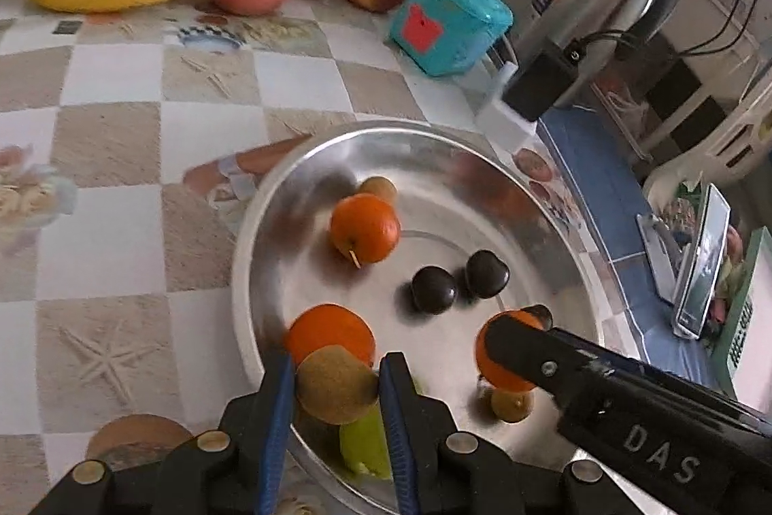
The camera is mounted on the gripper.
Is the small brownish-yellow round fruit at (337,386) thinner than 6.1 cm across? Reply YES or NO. YES.
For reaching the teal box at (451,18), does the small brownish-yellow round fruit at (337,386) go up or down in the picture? up
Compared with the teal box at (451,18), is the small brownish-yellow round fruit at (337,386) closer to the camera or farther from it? closer
